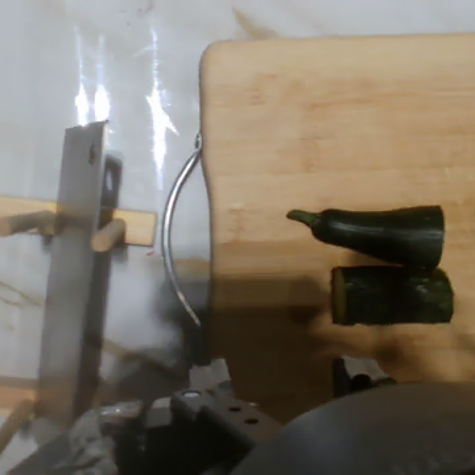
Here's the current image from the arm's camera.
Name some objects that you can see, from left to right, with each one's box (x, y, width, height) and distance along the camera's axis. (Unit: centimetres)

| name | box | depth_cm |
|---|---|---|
| knife | [37, 121, 70, 318] | 32.8 |
| green zucchini piece | [286, 206, 159, 62] | 32.9 |
| green zucchini piece | [331, 267, 123, 59] | 32.9 |

